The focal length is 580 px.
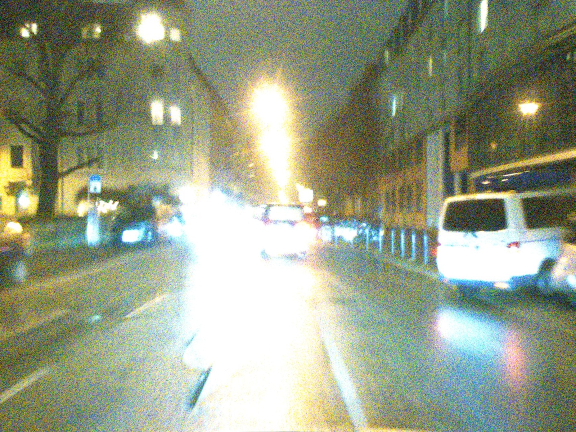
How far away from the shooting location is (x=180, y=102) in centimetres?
5089

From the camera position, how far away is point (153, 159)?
1977 inches

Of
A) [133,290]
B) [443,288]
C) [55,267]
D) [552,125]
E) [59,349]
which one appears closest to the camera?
[59,349]

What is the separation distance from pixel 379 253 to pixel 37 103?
128 feet

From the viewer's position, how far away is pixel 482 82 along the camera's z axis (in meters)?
27.7

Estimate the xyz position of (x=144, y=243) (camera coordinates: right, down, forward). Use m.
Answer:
(-5.95, 1.11, 24.13)

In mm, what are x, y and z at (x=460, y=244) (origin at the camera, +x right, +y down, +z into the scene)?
(3250, 507, 10941)

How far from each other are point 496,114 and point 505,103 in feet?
3.21

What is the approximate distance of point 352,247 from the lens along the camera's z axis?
26414mm

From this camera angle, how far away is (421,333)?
765cm

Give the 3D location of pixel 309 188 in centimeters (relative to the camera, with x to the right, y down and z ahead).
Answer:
(131, -163, 3616)

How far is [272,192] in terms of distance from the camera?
118ft

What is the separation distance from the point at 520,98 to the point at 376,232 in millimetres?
9074

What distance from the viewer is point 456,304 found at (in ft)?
35.3

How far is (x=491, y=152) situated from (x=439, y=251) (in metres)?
18.4

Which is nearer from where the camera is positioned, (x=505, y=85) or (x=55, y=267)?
(x=55, y=267)

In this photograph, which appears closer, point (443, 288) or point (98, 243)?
point (443, 288)

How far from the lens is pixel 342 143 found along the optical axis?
45203 millimetres

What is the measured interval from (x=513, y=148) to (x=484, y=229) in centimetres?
1620

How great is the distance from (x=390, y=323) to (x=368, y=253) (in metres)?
15.8

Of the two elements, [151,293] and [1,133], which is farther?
[1,133]

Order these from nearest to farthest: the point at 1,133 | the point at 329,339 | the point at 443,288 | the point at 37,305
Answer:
the point at 329,339
the point at 37,305
the point at 443,288
the point at 1,133

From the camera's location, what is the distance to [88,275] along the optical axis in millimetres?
15049
